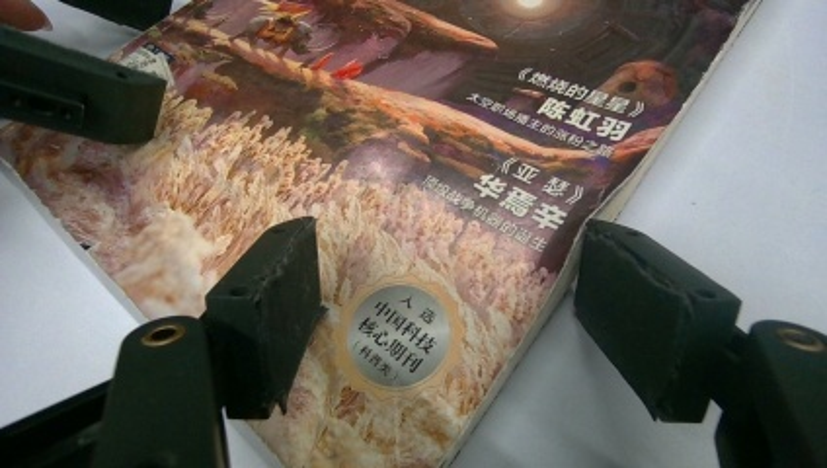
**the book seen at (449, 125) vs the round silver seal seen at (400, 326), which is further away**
The book.

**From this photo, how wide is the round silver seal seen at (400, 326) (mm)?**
25 millimetres.

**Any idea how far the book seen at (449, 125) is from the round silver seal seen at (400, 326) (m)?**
0.061 metres.

